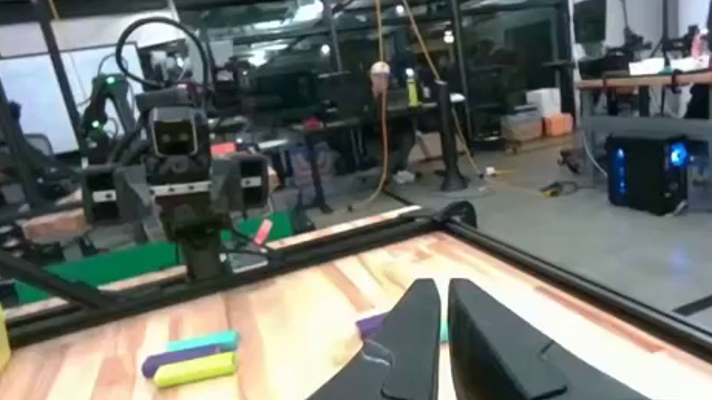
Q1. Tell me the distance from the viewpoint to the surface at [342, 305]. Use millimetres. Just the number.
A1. 620

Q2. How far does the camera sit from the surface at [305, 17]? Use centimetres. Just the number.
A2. 492.3

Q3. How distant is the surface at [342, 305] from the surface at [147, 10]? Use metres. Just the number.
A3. 4.818

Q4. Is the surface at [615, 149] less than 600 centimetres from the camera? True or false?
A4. true

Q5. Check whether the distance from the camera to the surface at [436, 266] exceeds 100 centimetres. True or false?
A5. false

